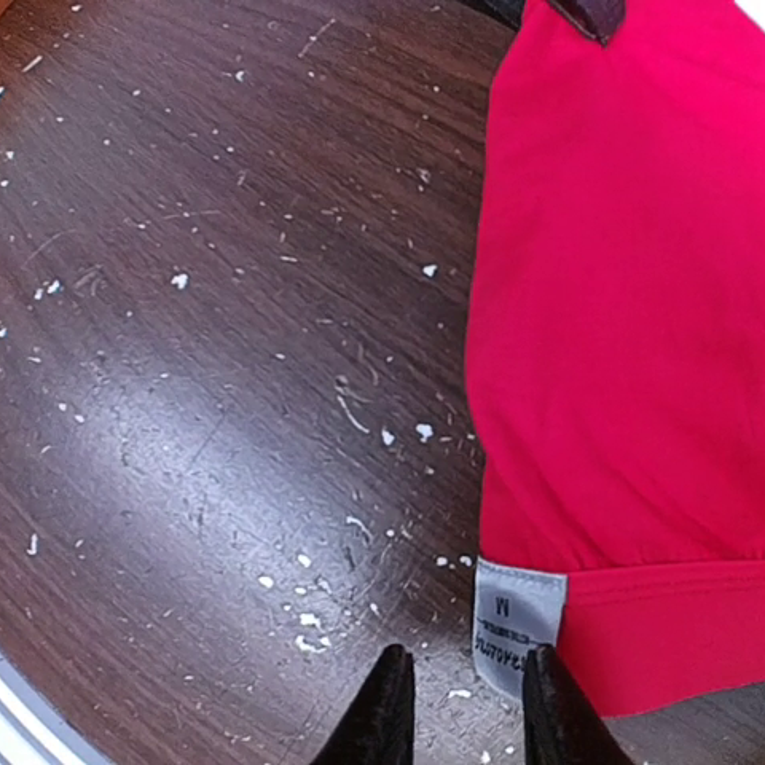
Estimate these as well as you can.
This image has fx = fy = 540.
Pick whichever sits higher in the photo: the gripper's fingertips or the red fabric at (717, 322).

The red fabric at (717, 322).

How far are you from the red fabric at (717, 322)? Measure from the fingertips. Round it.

0.11 m.

